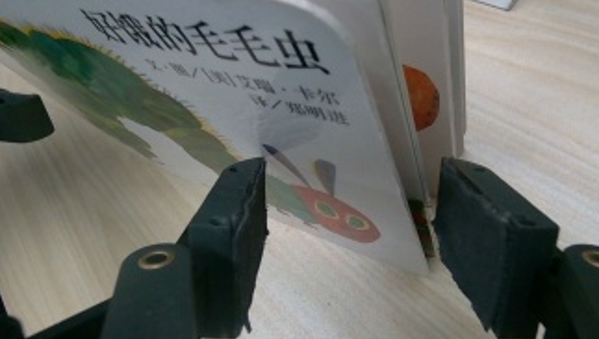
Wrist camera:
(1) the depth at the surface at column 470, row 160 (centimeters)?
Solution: 16.3
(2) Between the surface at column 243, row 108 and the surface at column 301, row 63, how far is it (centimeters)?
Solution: 2.7
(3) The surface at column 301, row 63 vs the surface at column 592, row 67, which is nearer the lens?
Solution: surface at column 301, row 63
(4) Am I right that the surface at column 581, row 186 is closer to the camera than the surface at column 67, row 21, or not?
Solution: no
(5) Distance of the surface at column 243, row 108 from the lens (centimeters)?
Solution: 8.6
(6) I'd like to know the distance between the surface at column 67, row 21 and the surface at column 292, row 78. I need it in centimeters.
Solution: 6.2
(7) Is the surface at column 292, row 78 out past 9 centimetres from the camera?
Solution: no
